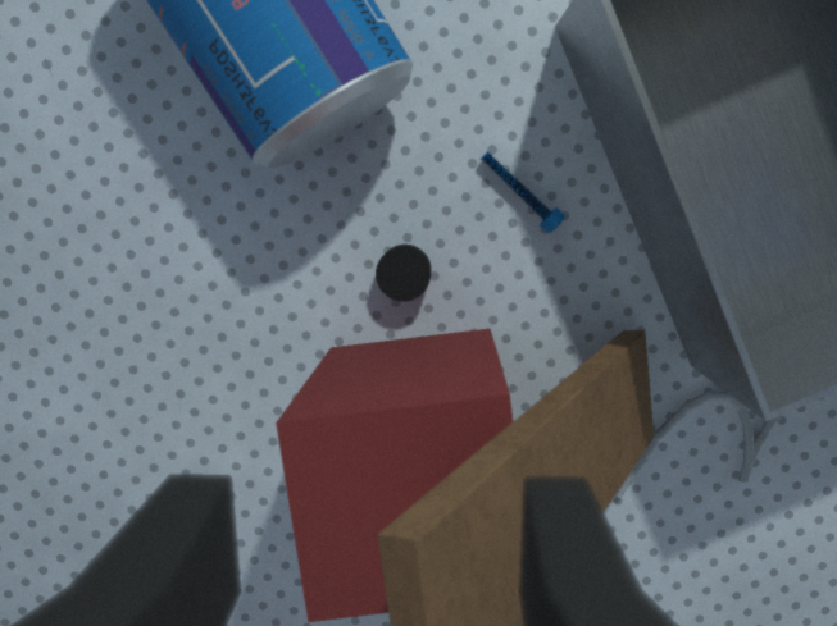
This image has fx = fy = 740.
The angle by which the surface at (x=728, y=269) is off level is 0°.
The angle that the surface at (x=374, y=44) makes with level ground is 49°.
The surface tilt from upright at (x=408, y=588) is 61°.
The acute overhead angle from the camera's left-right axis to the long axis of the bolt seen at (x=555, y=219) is 43°.
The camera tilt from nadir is 10°.
